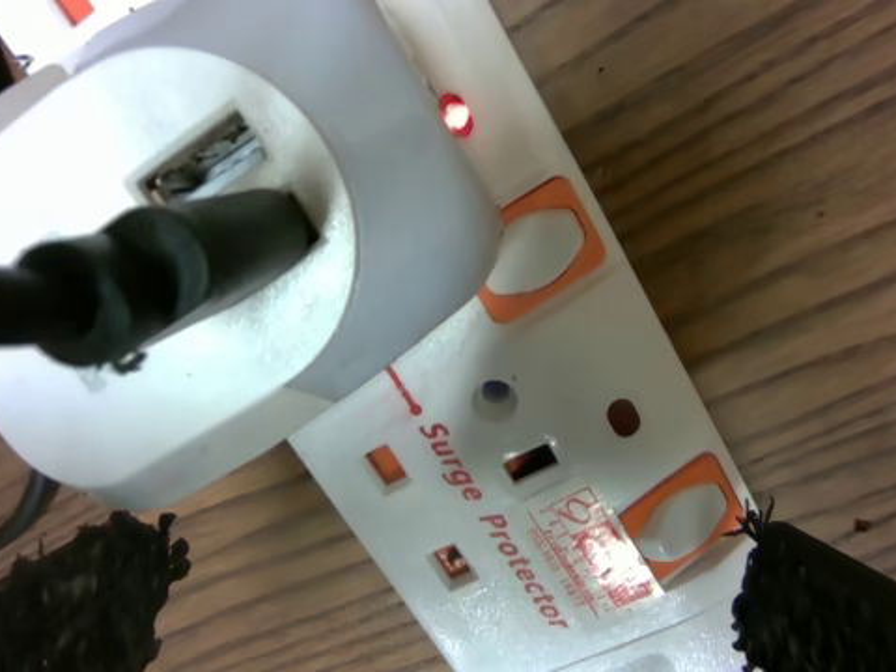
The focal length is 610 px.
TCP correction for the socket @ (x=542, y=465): right by 0.6 inches and up by 0.3 inches
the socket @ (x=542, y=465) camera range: 4.0 inches
